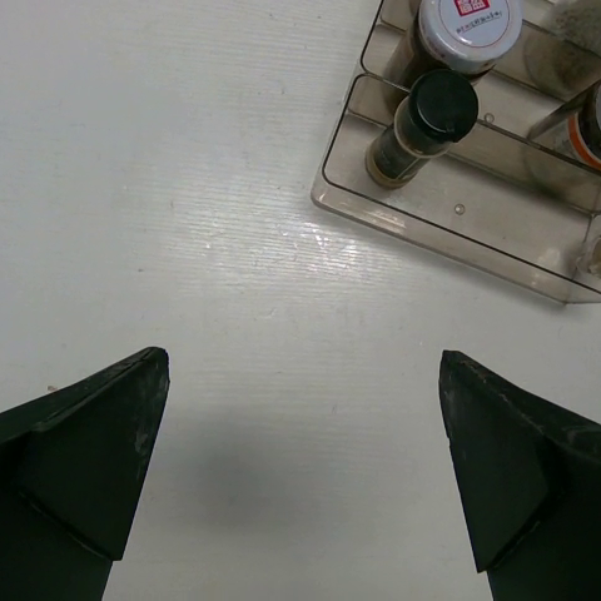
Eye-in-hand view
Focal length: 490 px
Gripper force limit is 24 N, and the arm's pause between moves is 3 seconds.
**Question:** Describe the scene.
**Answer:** A clear, tiered plastic rack holding several small jars and bottles sits at the upper right of a pale surface. Two dark gripper fingers reach in from the lower left and lower right corners. The rest of the surface is mostly empty, with some small marks and reflected light.

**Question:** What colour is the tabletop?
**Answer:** The tabletop is white or pale grey.

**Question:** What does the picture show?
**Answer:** It shows a gripper's view of a pale tabletop with a clear tiered rack of small jars and bottles in the upper right.

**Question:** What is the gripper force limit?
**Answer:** The gripper force limit is 24 N.

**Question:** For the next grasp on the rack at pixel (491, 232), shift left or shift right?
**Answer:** Right

